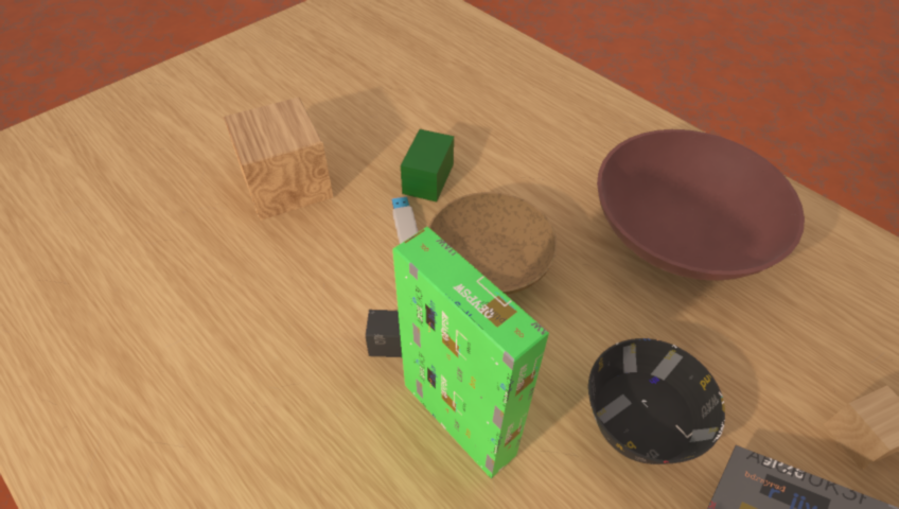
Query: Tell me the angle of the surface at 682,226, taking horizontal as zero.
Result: about 0°
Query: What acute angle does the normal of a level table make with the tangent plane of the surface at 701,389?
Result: about 19°
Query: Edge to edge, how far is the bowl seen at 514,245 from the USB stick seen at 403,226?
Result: about 1.5 centimeters
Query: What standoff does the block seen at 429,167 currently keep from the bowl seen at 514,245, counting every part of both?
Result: about 2.6 centimeters
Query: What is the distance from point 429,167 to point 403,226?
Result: about 4.9 centimeters
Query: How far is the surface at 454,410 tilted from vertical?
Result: about 0°
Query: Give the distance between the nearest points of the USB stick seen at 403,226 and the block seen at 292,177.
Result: about 4.6 centimeters
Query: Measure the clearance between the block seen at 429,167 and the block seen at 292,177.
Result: about 5.3 centimeters
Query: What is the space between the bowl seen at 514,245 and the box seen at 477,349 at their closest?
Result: about 4.8 centimeters
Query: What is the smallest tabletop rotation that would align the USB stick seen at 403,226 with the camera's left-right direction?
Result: about 77°
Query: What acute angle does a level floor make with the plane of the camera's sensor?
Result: about 39°
